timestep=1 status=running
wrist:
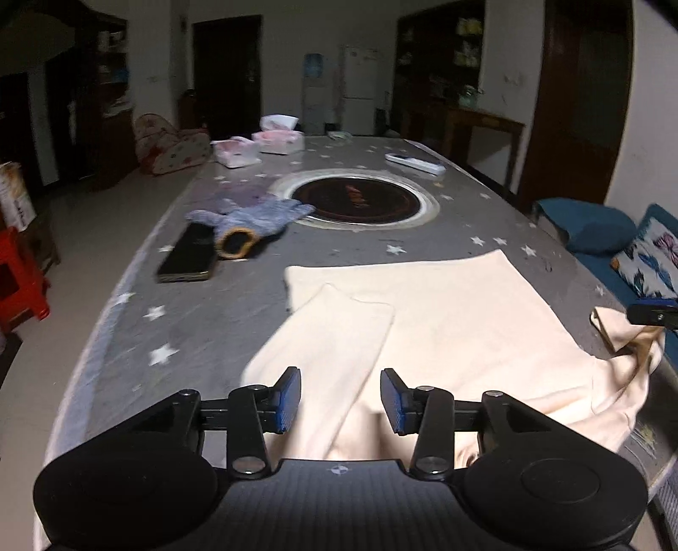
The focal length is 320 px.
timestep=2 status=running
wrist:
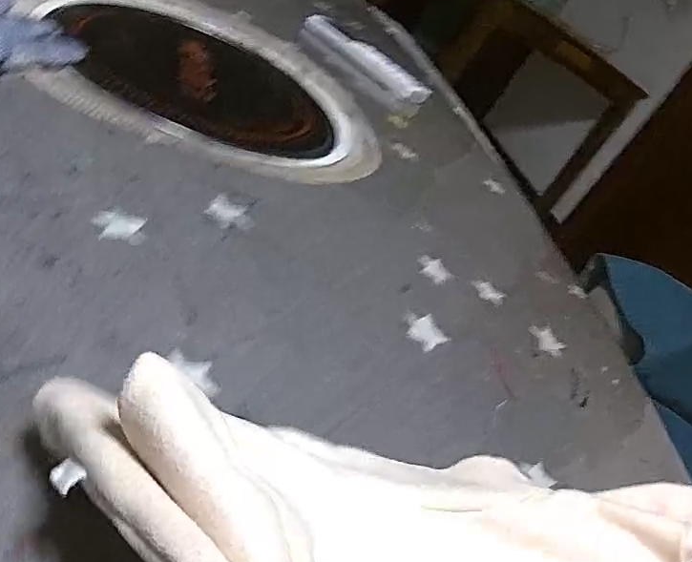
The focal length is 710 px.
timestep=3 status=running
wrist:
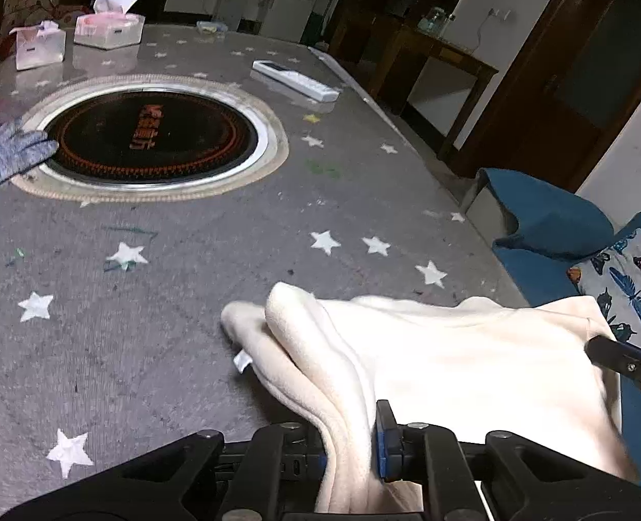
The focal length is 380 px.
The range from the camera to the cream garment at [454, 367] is 18 centimeters.
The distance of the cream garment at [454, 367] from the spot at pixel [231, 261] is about 15 centimeters.
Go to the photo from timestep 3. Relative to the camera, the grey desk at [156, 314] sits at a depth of 20 centimeters.
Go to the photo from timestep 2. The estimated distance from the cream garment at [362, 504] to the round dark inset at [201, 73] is 40 centimeters.
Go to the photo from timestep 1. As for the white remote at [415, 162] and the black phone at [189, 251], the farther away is the white remote.
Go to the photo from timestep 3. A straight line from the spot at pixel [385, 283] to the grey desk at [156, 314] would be 16 centimeters long.
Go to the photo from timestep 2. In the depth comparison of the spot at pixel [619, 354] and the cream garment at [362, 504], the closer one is the cream garment at [362, 504].
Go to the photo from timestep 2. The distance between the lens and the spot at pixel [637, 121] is 246 centimeters.
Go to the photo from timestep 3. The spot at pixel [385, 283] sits 28 centimeters from the camera.
